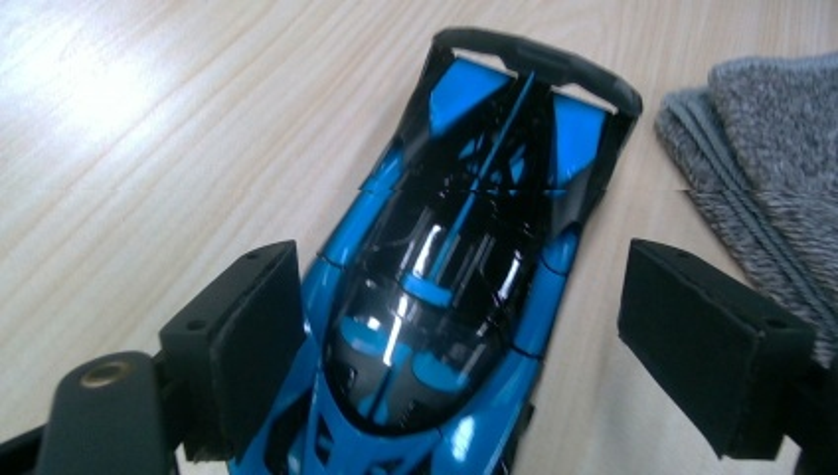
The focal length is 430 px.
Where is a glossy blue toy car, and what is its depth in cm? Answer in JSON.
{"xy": [435, 280], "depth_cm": 9.7}
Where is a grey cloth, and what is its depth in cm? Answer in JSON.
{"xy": [746, 129], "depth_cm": 13.8}
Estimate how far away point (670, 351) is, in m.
0.078
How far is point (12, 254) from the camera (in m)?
0.135
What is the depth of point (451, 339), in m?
0.093
